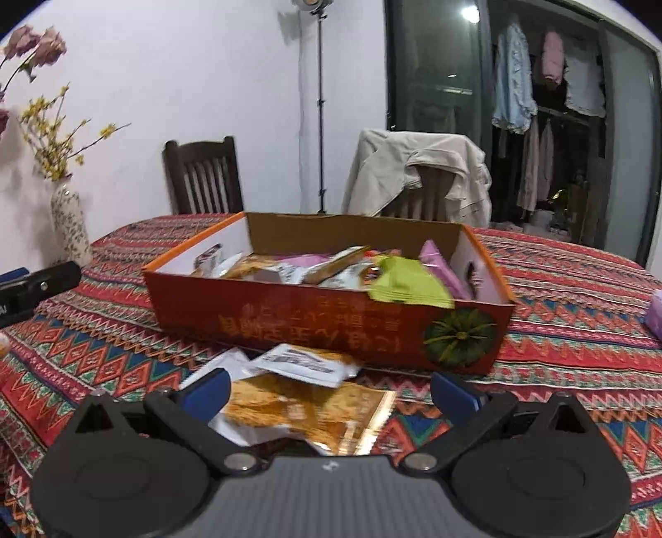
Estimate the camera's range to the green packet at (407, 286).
About 20.8 centimetres.
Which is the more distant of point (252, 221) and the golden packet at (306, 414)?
Point (252, 221) is the farther one.
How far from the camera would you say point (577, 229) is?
That's 273.3 centimetres.
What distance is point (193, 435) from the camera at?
Depth: 6.3 centimetres.
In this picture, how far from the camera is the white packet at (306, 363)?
It's roughly 19.1 centimetres from the lens.
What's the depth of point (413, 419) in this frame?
19.5 centimetres.
